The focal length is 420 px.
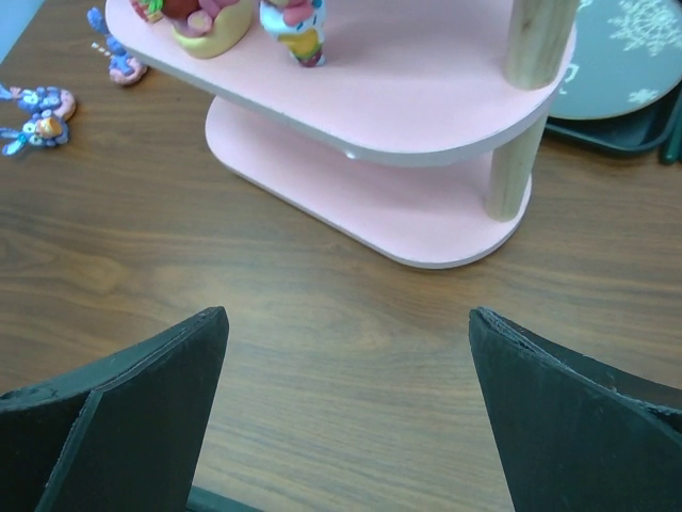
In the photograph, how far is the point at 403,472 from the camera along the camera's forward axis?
35.0 centimetres

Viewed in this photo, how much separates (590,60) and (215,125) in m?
0.43

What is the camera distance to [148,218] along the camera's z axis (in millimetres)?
515

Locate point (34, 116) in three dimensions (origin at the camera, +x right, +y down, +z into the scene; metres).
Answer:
(-0.447, -0.207, 0.587)

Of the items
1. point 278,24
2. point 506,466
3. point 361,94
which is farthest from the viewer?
point 361,94

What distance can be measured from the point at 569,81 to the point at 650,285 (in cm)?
23.2

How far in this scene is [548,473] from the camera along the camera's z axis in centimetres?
8.9

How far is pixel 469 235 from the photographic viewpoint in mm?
386

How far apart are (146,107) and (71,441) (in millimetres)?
634

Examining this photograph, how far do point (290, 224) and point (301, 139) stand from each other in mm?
98

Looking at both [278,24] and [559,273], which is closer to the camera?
[278,24]

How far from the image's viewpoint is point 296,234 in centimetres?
45.9

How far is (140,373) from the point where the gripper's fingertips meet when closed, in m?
0.07

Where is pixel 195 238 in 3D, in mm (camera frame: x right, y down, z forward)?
(-179, -28, 487)

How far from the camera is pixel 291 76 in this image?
0.28 m

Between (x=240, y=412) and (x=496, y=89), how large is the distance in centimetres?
34.6

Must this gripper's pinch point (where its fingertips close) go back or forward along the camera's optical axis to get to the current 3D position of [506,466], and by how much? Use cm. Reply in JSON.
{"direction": "back", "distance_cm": 3.5}

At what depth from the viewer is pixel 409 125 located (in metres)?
0.24

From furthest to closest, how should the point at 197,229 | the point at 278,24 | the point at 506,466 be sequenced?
the point at 197,229, the point at 278,24, the point at 506,466

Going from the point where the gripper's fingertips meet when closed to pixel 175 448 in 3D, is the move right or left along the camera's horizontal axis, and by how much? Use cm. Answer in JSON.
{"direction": "left", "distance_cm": 4.3}

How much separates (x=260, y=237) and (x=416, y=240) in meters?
0.18

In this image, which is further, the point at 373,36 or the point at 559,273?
the point at 559,273

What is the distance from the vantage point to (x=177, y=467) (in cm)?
10.7

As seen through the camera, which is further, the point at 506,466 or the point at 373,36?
the point at 373,36

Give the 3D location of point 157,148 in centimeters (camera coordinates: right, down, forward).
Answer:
(-25.8, -15.2, 55.7)

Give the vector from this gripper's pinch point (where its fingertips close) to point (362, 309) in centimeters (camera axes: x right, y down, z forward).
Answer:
(1.4, 2.8, 26.1)

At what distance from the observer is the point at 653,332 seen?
13.74 inches
